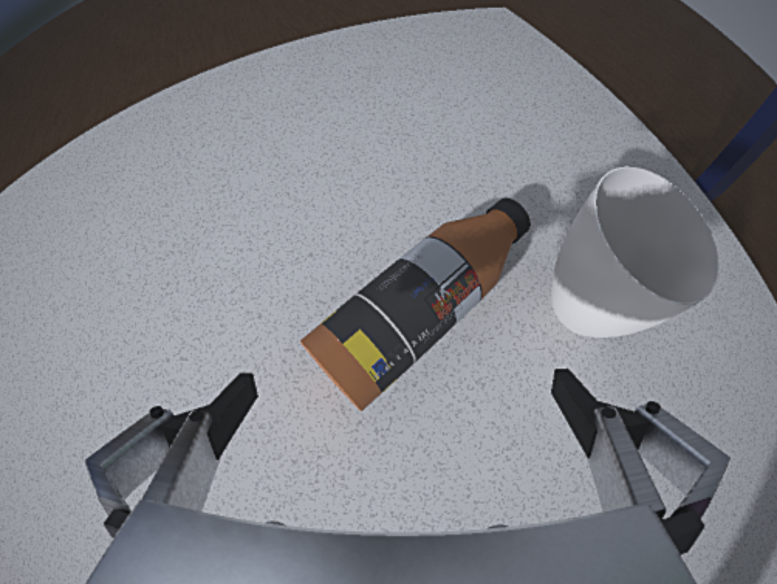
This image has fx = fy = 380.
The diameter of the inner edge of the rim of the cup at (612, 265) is 85mm.
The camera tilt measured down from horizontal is 66 deg.
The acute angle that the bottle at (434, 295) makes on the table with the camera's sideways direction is 43 deg.
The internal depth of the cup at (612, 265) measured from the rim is 95mm.
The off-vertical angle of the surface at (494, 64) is 90 deg.
